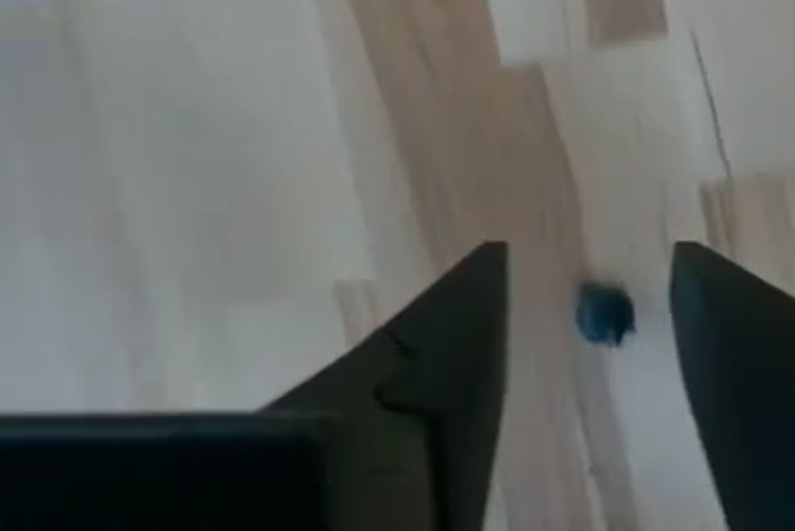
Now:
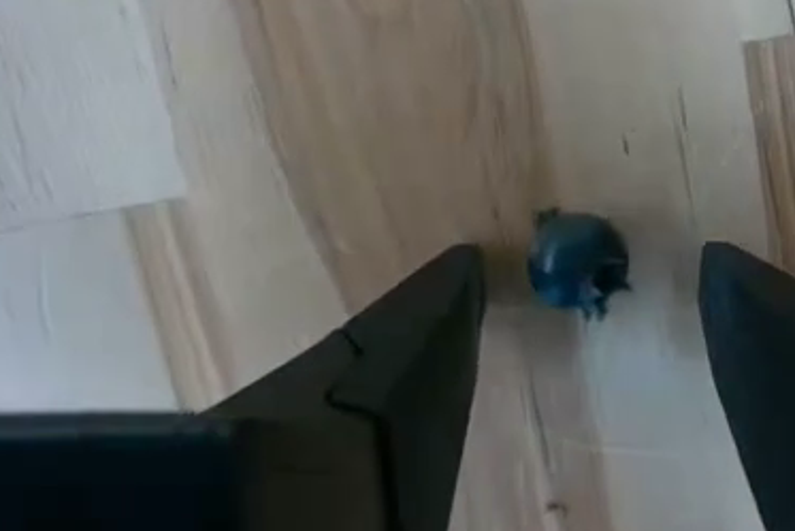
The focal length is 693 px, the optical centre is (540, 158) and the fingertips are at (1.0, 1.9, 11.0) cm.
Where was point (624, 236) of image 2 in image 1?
[632, 301]
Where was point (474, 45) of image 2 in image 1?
[543, 189]
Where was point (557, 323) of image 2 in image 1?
[592, 349]
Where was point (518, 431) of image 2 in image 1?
[569, 419]
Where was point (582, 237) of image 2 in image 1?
[607, 302]
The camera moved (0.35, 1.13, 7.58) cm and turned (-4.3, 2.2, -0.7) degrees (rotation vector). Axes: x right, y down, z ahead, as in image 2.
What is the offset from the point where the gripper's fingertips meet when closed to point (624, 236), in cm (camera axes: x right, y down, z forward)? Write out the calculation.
Same point in image 1: (632, 301)
Lens distortion: small
Without the rotation = (632, 301) rotated by (4.3, -2.2, 0.7) degrees = (603, 248)
Parallax in x = 603 − 624 = -21 px
Pixels from centre = 603 − 540 = 63 px
Depth = (focal length × move right − pixels from centre × move ahead) / parallax = (693 × 0.35 − 63 × 7.58) / (-21) = (242.55 − 477.54) / (-21) = -234.99 / (-21) = 11.2 cm
Right of the camera = (x − centre x) × depth / focal length = (624 − 540) × 11.2 / 693 = 1.4 cm
Down from the camera = (y − centre y) × depth / focal length = (236 − 158) × 11.2 / 693 = 1.3 cm
Offset = (right, down, depth) − fingertips = (1.4, 1.3, 11.2) − (1.0, 1.9, 11.0) = (0.4, -0.6, 0.2) cm
Is that point where the fingertips would close? yes
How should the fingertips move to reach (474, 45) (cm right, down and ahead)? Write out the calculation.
Same point in image 1: (543, 189)
Lens distortion: small
Without the rotation = (543, 189) rotated by (4.3, -2.2, 0.7) degrees = (516, 137)
Parallax in y = 137 − 45 = 92 px
Pixels from centre = 137 − 158 = -21 px
Depth = (focal length × move down − pixels from centre × move ahead) / parallax = (693 × 1.13 − (-21) × 7.58) / 92 = (783.09 − (-159.18)) / 92 = 942.27 / 92 = 10.2 cm
Right of the camera = (x − centre x) × depth / focal length = (474 − 540) × 10.2 / 693 = -1.0 cm
Down from the camera = (y − centre y) × depth / focal length = (45 − 158) × 10.2 / 693 = -1.7 cm
Offset = (right, down, depth) − fingertips = (-1.0, -1.7, 10.2) − (1.0, 1.9, 11.0) = (-2.0, -3.6, -0.8) cm
Is that point where the fingertips would close? no
